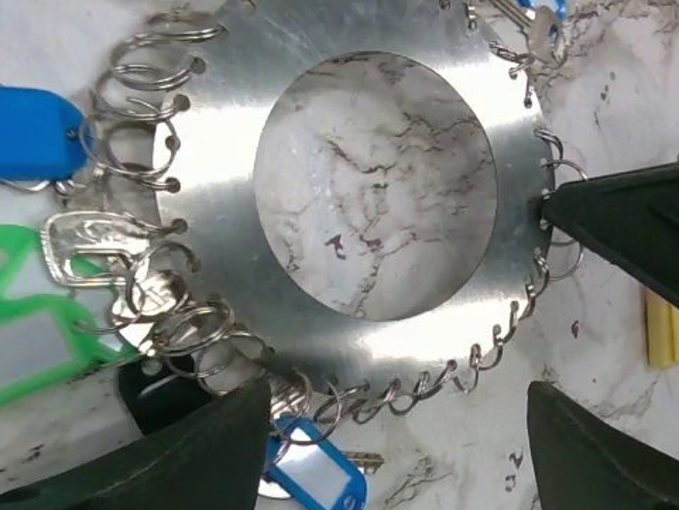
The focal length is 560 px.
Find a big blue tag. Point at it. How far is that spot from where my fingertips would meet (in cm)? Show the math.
Where the fingertips would meet: pixel (397, 393), depth ≈ 14.9 cm
Big blue tag: pixel (16, 133), depth ≈ 13.0 cm
Ahead = object depth - fingertip depth = 13.0 - 14.9 = -1.9 cm
Right of the fingertips ≈ -9.0 cm
Down from the fingertips ≈ -6.4 cm
Total distance = √(ahead² + right² + down²) = √((-1.9)² + (-9.0)² + (-6.4)²) = 11.2 cm
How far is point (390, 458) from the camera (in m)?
0.21
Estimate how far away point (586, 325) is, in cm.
30.4
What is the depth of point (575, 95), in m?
0.30
